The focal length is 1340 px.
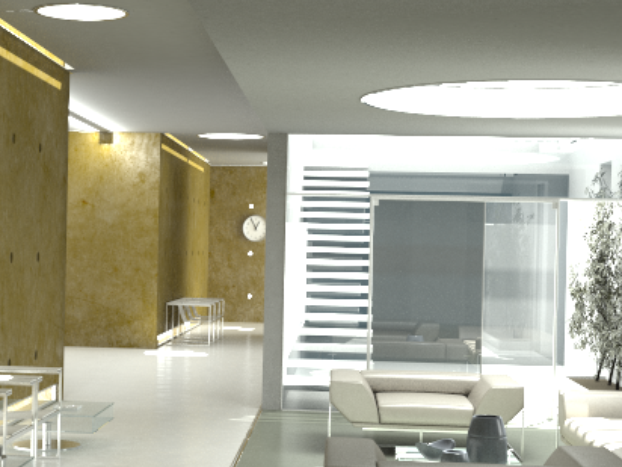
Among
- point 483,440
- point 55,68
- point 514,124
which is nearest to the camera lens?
point 483,440

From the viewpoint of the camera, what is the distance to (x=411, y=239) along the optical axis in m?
13.0

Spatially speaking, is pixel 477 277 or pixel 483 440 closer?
pixel 483 440

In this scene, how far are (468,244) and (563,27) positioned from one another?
6.33 meters

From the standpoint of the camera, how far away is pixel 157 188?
798 inches

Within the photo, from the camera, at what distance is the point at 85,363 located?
57.3 ft

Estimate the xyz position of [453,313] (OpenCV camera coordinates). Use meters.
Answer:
(1.36, 0.77, 13.01)

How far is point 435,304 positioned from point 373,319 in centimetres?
61

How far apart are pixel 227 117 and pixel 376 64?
384 inches

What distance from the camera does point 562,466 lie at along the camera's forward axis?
22.3 ft

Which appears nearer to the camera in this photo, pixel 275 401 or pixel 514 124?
pixel 514 124

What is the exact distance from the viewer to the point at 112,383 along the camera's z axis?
15.1 meters

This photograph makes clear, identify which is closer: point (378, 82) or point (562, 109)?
point (378, 82)

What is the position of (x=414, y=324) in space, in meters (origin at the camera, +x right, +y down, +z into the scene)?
(0.99, 0.88, 13.01)

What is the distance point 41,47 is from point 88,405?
3.53 metres

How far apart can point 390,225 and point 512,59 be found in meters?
5.22

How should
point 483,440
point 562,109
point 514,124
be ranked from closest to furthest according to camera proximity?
point 483,440
point 562,109
point 514,124

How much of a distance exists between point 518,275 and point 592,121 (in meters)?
2.04

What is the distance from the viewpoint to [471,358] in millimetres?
12995

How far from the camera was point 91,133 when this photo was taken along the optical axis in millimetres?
20309

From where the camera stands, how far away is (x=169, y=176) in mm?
21516

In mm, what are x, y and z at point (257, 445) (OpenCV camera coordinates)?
(-430, 1693, 10686)

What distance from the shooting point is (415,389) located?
434 inches
